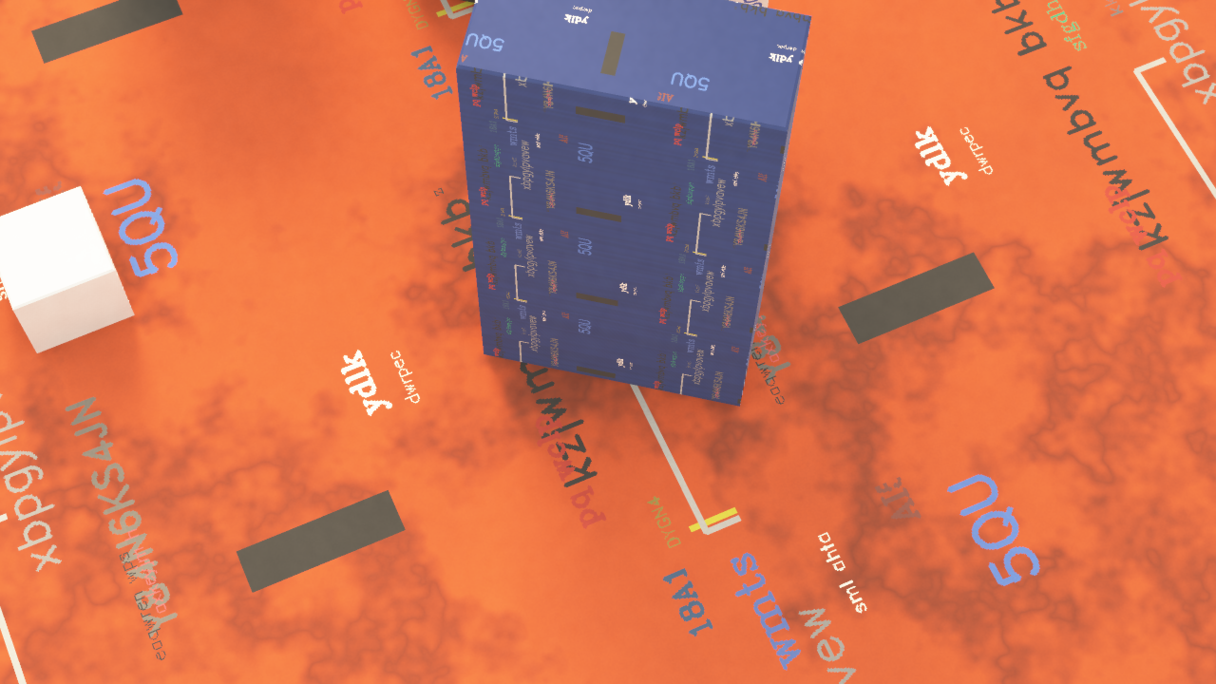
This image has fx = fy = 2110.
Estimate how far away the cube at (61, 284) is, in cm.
72.3
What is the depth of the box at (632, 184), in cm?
60.6
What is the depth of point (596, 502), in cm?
71.1
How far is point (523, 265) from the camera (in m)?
0.665
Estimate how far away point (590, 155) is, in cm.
59.4
